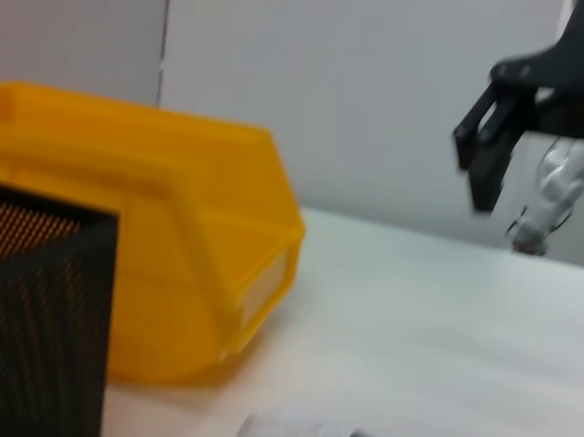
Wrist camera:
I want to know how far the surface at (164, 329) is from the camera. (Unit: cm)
Roughly 34.5 centimetres.

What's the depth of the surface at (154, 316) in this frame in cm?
Roughly 34.5 centimetres.

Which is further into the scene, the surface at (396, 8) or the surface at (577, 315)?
The surface at (396, 8).

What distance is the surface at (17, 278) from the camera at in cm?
Roughly 22.0 centimetres.

